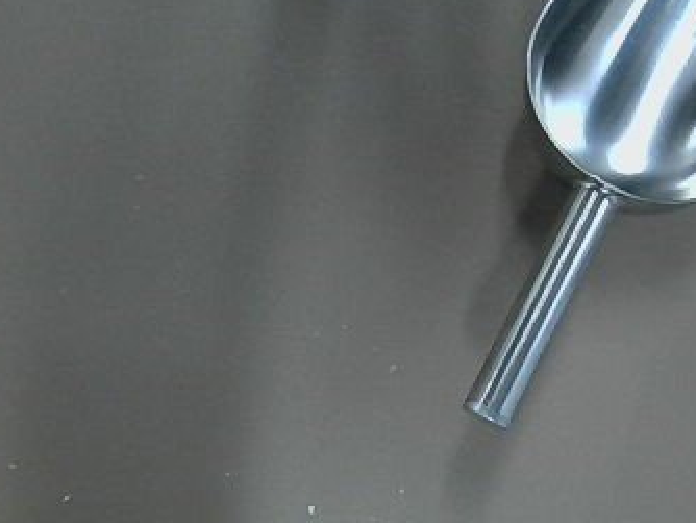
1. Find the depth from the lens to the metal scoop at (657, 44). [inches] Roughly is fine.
15 in from the camera.
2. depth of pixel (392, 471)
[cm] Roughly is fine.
Roughly 39 cm from the viewpoint.
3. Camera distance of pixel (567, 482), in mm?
About 387 mm from the camera.
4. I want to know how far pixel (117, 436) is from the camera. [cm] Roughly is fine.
It's about 39 cm away.
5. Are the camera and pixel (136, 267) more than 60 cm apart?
No.
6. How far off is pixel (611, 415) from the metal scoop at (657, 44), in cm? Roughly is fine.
I'd say 15 cm.
